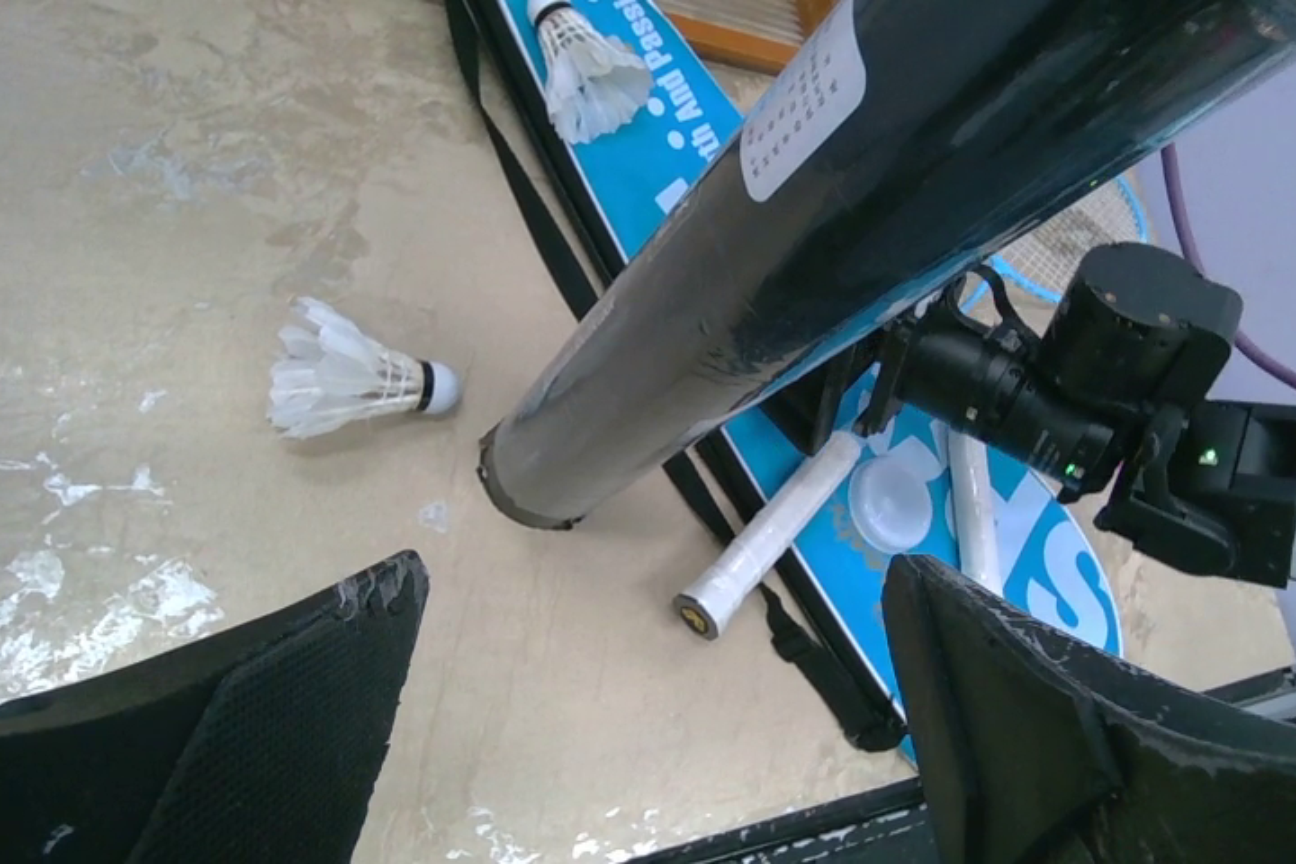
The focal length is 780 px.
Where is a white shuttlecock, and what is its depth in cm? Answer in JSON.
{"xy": [596, 89], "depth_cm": 44.1}
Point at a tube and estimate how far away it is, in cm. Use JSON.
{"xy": [951, 112], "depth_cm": 14.1}
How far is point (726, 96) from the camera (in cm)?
53.1
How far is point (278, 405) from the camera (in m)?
0.366
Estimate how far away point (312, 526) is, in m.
0.362
